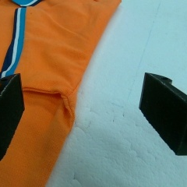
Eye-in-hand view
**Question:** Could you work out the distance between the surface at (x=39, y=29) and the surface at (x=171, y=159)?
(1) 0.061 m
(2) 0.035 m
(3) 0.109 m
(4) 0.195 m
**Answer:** (4)

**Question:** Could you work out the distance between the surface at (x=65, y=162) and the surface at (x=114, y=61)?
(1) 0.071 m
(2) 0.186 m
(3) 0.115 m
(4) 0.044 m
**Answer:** (3)

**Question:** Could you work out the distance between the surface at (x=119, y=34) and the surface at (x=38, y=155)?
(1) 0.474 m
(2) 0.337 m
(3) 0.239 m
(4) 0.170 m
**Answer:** (4)

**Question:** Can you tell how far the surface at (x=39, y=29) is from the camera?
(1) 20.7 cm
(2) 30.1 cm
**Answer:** (1)

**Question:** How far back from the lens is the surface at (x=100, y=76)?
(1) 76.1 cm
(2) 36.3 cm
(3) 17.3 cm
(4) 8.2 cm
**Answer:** (3)

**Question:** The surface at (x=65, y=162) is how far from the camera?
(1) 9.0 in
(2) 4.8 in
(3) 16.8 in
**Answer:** (2)

